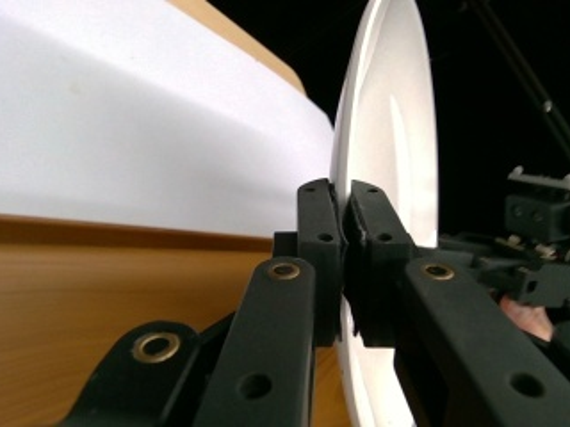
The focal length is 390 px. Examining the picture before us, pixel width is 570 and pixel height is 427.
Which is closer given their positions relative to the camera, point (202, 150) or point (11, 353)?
point (11, 353)

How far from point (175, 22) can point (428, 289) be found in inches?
13.40

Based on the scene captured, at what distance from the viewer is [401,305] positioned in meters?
0.078

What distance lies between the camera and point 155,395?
51 millimetres

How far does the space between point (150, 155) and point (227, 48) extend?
0.204 m

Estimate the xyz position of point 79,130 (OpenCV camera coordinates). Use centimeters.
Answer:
(-10.8, -4.4, 21.0)

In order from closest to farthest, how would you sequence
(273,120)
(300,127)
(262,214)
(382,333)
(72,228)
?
(382,333), (72,228), (262,214), (273,120), (300,127)

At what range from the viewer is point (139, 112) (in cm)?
25.2

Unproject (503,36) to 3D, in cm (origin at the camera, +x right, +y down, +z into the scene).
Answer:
(57.1, -46.4, 96.8)

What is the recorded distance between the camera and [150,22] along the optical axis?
0.988ft

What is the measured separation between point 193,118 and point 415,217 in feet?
0.587

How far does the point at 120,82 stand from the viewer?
24.9cm

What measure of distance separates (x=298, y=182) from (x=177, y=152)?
0.531 feet

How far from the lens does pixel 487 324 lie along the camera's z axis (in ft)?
0.186

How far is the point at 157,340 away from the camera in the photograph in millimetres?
62

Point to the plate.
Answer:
[389, 114]

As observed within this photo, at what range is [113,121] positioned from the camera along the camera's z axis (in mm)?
231

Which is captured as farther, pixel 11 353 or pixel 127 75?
pixel 127 75
